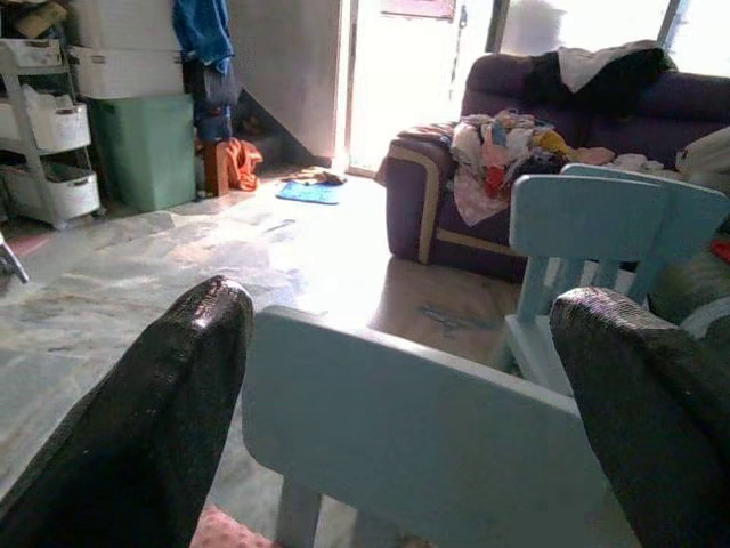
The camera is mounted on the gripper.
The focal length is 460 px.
The depth at the surface at [317, 419] is 464 mm.
The depth at the surface at [499, 522] is 413 mm.
The depth at the surface at [348, 416] is 449 mm.
The depth at the surface at [481, 433] is 401 mm.
The depth at the surface at [220, 319] is 82 mm.
The depth at the surface at [648, 373] is 71 mm.
A string stretched from the surface at [481, 433] to the surface at [334, 483] would measure 171 mm.
The surface at [334, 483] lies at roughly 476 mm from the camera.
